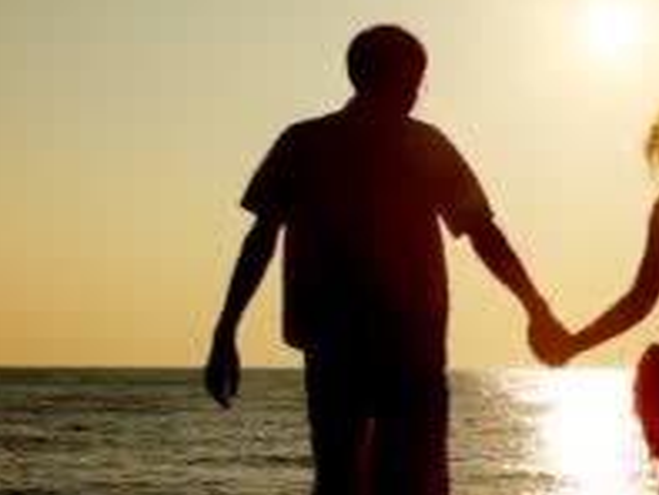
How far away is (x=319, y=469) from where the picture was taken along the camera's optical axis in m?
5.14

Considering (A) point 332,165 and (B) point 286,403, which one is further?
(B) point 286,403

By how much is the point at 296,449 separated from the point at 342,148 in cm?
3828

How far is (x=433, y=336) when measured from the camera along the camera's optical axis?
509 cm

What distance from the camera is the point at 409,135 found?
207 inches

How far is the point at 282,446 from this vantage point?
44.2 m

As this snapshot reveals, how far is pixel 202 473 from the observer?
33.2 metres

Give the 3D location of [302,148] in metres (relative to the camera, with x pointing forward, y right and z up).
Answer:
(5.27, -0.09, 0.36)

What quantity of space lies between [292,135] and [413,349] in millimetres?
906

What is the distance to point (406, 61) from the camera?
5.33 metres

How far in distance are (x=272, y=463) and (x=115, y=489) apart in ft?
28.6

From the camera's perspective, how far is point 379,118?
207 inches

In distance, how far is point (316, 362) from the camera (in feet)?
16.7

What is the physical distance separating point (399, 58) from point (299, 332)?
1075 millimetres

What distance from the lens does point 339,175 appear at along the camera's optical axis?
518cm

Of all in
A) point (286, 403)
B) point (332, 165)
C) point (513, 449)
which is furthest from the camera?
point (286, 403)

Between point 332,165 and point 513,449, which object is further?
point 513,449

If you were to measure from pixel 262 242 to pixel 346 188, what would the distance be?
1.27 ft

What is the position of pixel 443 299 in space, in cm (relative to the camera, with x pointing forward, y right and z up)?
(520, 41, -19)

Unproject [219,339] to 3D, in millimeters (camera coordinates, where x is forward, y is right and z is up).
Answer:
(5380, -397, -338)

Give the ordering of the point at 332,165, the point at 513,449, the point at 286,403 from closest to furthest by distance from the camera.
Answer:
the point at 332,165 → the point at 513,449 → the point at 286,403

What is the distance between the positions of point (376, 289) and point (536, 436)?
5272 centimetres
